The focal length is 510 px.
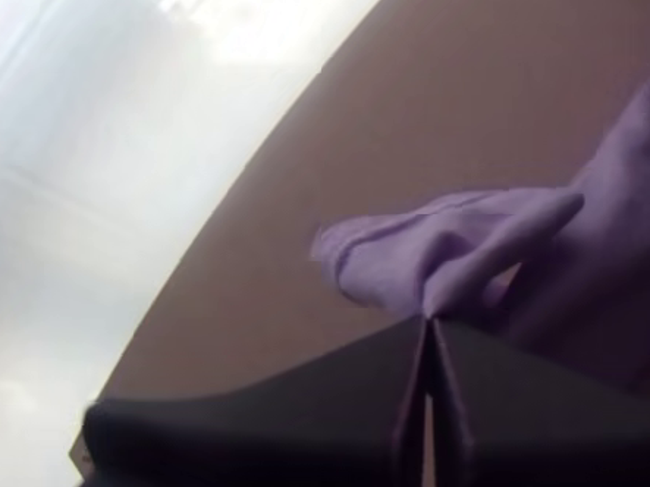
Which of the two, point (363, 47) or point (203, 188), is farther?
point (203, 188)

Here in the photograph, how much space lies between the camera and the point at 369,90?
487 mm

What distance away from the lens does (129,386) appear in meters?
0.52

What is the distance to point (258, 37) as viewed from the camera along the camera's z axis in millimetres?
611

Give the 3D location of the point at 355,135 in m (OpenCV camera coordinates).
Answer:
(0.028, -0.103, 0.479)

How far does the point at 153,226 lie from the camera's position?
0.66 meters

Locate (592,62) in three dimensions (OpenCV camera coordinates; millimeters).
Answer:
(240, -165, 394)

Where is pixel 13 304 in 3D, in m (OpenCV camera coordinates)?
(-0.413, 0.087, 0.572)

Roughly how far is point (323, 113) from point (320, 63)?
6.92 inches

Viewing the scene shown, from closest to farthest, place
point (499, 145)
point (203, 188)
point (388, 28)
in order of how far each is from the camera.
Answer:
point (499, 145)
point (388, 28)
point (203, 188)

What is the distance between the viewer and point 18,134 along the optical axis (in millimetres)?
480

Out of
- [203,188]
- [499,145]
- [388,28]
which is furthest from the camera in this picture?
[203,188]

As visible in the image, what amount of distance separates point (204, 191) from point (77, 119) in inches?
7.93

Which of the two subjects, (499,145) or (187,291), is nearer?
(499,145)

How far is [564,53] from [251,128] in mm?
397

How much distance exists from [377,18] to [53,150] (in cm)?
39.9

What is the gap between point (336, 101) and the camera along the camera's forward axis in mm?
499

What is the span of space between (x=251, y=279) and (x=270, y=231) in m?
0.05

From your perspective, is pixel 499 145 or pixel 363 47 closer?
pixel 499 145

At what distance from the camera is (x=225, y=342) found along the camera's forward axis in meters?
0.48

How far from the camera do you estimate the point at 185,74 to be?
0.58 meters

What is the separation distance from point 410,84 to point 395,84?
0.01m

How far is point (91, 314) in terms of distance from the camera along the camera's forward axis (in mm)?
663
